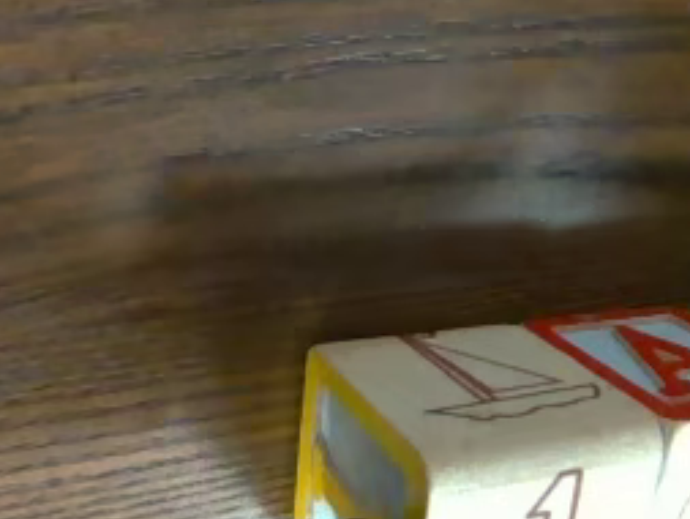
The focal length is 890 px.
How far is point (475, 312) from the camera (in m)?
0.12
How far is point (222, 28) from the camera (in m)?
0.09
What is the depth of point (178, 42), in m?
0.09
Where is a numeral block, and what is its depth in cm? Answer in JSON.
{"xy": [475, 443], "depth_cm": 9.0}
